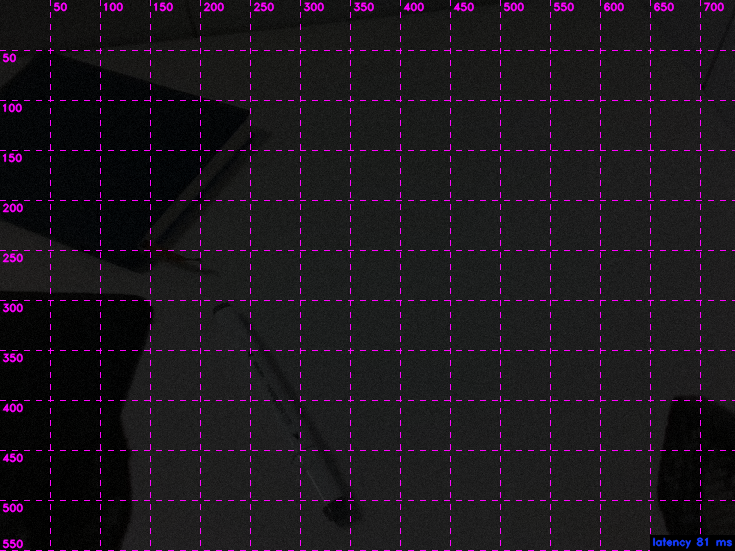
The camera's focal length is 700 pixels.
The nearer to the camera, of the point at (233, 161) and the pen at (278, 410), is the pen at (278, 410).
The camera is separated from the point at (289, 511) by 367 mm.
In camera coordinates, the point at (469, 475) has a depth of 376 mm.
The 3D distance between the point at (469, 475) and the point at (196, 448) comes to 151 mm.
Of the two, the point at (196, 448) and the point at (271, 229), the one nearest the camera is the point at (196, 448).
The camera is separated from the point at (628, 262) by 464 mm.
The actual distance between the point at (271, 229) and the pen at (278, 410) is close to 154 mm.
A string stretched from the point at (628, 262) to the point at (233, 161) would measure 298 mm.
